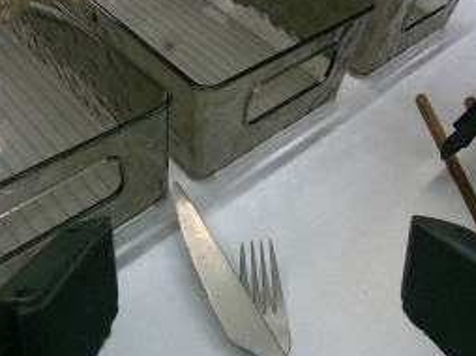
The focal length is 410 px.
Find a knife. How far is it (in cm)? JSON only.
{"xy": [250, 332], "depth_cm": 20.2}
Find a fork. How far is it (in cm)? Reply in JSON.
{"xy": [263, 287], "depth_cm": 22.8}
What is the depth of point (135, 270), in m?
0.229
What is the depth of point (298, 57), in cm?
24.0
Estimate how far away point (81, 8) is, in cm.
25.0
